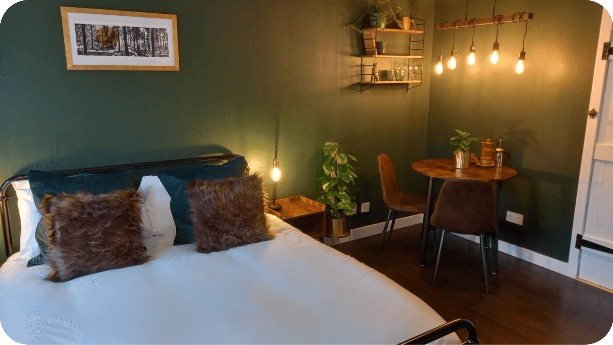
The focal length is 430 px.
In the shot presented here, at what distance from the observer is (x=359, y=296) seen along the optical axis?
1.96 m

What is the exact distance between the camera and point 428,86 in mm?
4477

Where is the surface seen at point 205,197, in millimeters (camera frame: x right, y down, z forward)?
(-596, 149, 2533)

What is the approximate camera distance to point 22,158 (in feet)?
8.54

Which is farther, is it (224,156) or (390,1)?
(390,1)

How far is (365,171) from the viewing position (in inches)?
166

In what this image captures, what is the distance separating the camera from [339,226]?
3.72m

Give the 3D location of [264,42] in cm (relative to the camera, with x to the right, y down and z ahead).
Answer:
(-33, -102, 335)

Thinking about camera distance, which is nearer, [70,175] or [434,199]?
[70,175]

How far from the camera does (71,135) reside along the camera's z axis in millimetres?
2715

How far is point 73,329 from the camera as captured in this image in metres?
1.73

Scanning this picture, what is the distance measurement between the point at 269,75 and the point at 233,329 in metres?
2.21

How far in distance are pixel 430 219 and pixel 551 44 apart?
170 cm

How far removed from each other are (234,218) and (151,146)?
35.3 inches

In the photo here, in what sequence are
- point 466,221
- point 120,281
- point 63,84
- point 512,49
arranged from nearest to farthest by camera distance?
point 120,281, point 63,84, point 466,221, point 512,49

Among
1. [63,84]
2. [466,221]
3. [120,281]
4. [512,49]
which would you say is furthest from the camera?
[512,49]

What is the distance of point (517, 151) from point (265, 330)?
119 inches

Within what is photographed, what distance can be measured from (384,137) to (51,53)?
2.91m

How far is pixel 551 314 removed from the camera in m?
2.90

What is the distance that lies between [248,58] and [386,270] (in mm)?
2048

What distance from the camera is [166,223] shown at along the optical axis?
271 centimetres

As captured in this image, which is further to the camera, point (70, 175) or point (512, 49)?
point (512, 49)

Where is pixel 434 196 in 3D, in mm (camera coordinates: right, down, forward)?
(1347, 253, 4488)
